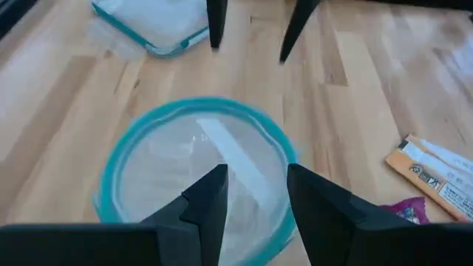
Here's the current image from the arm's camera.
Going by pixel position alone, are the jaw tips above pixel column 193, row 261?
Yes.
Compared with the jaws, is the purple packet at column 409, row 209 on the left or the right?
The answer is right.
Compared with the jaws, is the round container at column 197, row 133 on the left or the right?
The answer is left.
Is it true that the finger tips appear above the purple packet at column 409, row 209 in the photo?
Yes.
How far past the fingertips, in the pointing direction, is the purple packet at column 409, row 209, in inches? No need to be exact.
3 inches along the approach axis.
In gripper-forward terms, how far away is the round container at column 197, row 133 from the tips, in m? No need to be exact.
0.06 meters more.
